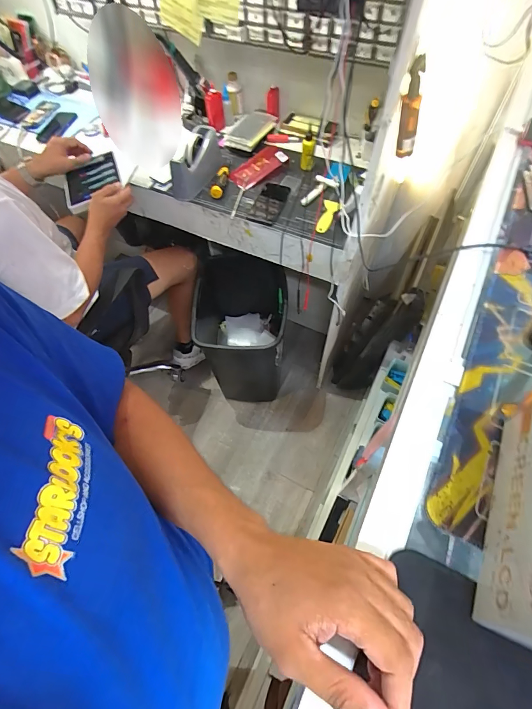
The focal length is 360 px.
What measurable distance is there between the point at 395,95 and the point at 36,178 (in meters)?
0.912

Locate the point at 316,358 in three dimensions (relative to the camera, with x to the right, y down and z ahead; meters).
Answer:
(0.219, 0.018, 1.542)

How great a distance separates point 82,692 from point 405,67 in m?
0.835

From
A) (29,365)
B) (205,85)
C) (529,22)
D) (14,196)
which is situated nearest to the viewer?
(29,365)

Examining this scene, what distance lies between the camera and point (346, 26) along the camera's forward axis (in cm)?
72.0

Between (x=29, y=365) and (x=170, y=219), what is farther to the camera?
(x=170, y=219)

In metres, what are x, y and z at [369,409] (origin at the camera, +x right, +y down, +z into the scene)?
(0.346, 0.183, 1.201)

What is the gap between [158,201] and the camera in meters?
1.022

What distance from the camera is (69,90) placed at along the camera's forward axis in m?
1.335

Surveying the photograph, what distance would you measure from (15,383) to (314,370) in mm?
1343

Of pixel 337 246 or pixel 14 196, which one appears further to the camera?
pixel 337 246

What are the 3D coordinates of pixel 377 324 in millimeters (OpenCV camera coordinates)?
(340, -93, 1094)

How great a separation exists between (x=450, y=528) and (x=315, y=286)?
139.0cm

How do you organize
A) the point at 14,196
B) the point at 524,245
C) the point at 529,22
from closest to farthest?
the point at 524,245 < the point at 14,196 < the point at 529,22

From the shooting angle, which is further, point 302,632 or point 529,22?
point 529,22

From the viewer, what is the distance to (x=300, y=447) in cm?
138.7

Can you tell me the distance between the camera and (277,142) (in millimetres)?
1093

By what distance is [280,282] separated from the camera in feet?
4.420

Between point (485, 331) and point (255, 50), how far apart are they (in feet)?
3.448

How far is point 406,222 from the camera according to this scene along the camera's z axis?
1.154m

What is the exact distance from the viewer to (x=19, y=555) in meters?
0.166

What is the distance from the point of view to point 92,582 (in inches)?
7.73

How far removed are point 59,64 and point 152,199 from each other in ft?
2.682
